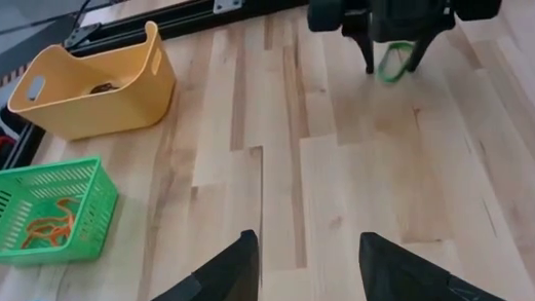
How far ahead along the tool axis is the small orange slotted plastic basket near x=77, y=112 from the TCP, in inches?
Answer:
Approximately 13.2 in.
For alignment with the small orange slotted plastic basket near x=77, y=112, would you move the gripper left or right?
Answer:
Confirmed: left.
